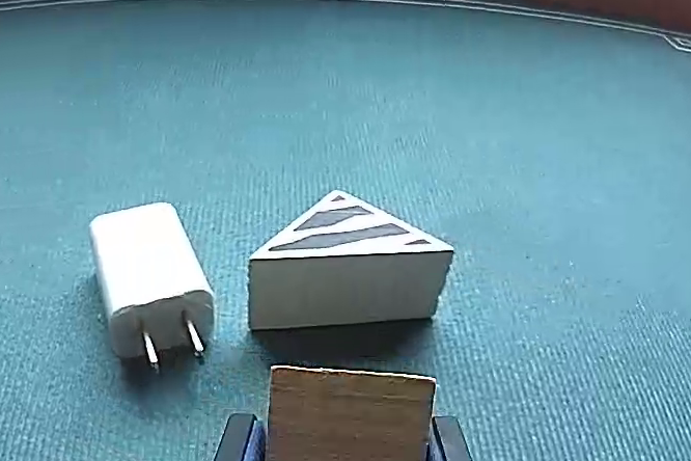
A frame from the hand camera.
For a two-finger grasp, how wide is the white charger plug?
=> 0.029 meters
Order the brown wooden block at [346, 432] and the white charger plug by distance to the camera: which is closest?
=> The brown wooden block
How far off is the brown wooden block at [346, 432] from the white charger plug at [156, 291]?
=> 0.079 meters
